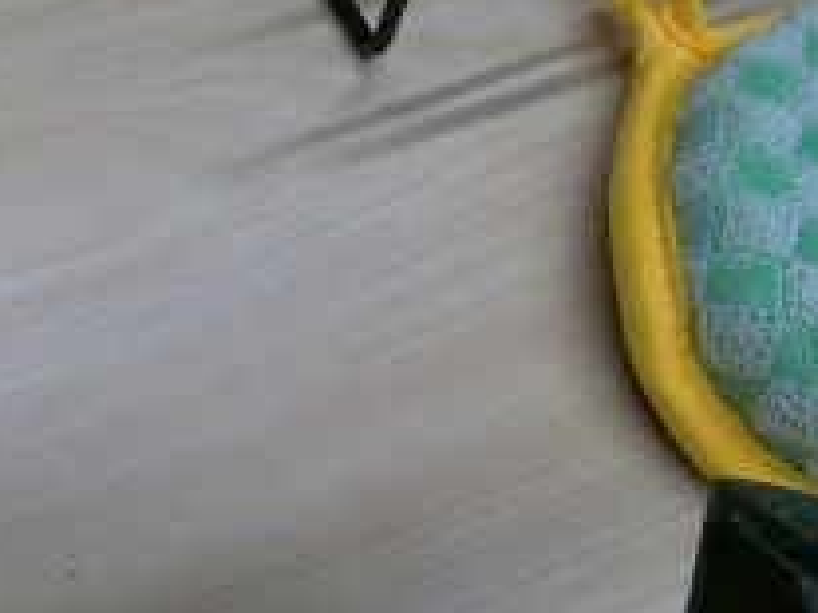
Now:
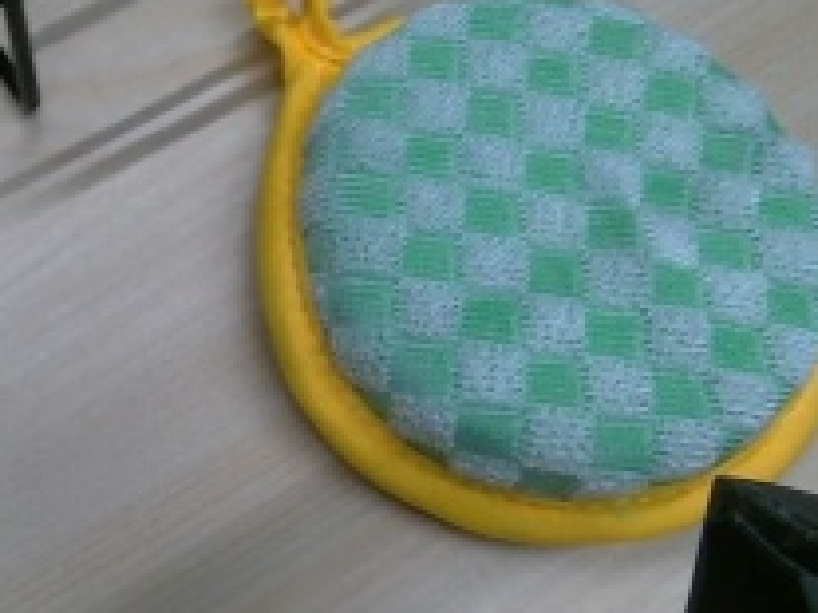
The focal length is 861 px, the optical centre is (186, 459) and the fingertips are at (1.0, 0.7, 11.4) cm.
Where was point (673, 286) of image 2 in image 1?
out of view
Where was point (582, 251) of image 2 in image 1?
out of view
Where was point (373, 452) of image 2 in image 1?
[720, 444]
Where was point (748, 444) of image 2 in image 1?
out of view
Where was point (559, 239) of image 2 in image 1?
out of view
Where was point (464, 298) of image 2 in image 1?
out of view
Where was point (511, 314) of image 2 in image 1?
out of view
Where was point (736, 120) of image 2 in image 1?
out of view
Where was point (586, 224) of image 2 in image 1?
out of view
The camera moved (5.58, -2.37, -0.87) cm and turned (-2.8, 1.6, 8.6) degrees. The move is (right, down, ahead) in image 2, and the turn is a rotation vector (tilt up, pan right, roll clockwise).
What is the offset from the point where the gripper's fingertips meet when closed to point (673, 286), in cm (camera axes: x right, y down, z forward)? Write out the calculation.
Same point in image 1: out of view, so can't triangulate
Estimated depth ≈ 16.0 cm
Right of the camera = (x - centre x) * depth / focal length = (673 - 186) * 16.0 / 861 = 9.0 cm
Down from the camera = (y - centre y) * depth / focal length = (286 - 459) * 16.0 / 861 = -3.2 cm
Offset = (right, down, depth) - fingertips = (9.0, -3.2, 16.0) - (1.0, 0.7, 11.4) = (8.0, -3.9, 4.6) cm
Between the fingers? no
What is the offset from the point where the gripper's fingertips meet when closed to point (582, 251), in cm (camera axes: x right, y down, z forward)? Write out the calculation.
Same point in image 1: out of view, so can't triangulate
Estimated depth ≈ 16.3 cm
Right of the camera = (x - centre x) * depth / focal length = (582 - 186) * 16.3 / 861 = 7.5 cm
Down from the camera = (y - centre y) * depth / focal length = (251 - 459) * 16.3 / 861 = -3.9 cm
Offset = (right, down, depth) - fingertips = (7.5, -3.9, 16.3) - (1.0, 0.7, 11.4) = (6.5, -4.6, 4.9) cm
Between the fingers? no
